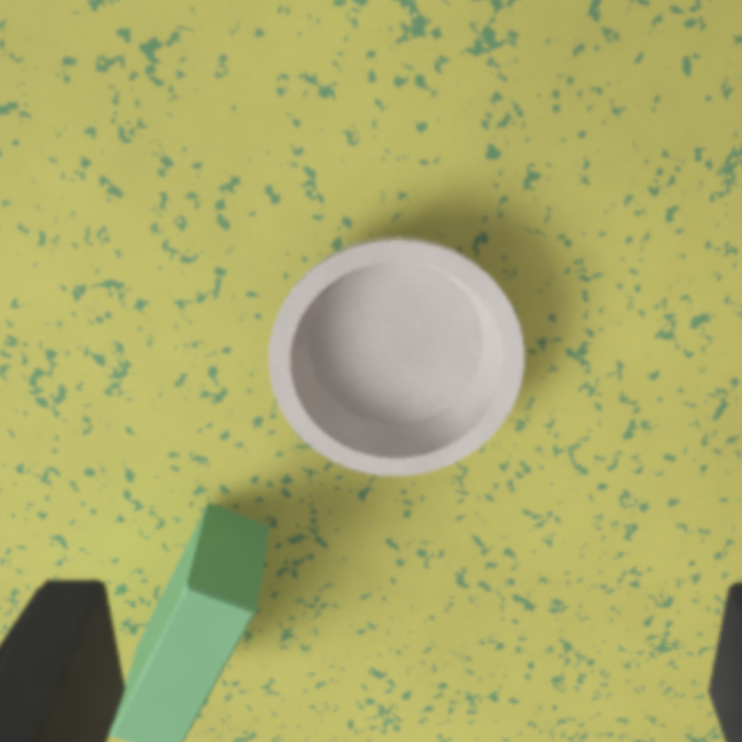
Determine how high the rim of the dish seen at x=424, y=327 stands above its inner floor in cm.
1.1 centimeters
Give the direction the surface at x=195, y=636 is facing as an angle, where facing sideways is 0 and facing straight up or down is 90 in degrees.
90 degrees
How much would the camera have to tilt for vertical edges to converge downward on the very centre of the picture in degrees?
24 degrees
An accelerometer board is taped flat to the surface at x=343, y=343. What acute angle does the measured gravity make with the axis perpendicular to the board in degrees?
0 degrees
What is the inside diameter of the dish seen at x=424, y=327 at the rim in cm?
4.8 centimeters
